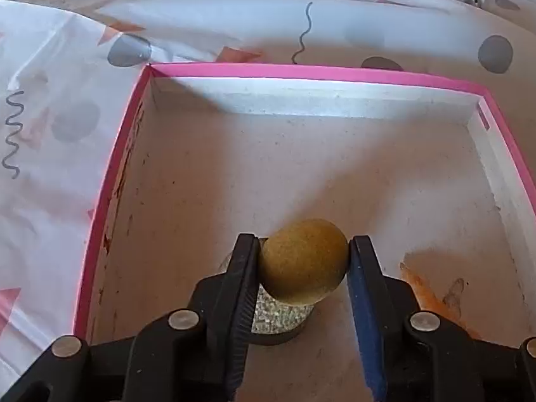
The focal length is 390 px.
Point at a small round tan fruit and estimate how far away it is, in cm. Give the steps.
Pixel: (302, 261)
Edges: (259, 262), (347, 262)
Size in the image = 347 - 259 = 88 px
Actual size ~ 2.5 cm
Depth = focal length * actual size / size in the image = 390 * 2.5 / 88 = 11.1 cm
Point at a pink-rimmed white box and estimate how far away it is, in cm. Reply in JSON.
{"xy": [221, 149], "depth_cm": 18.6}
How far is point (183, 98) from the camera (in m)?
0.192
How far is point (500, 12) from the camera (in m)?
0.335
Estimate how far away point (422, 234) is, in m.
0.170
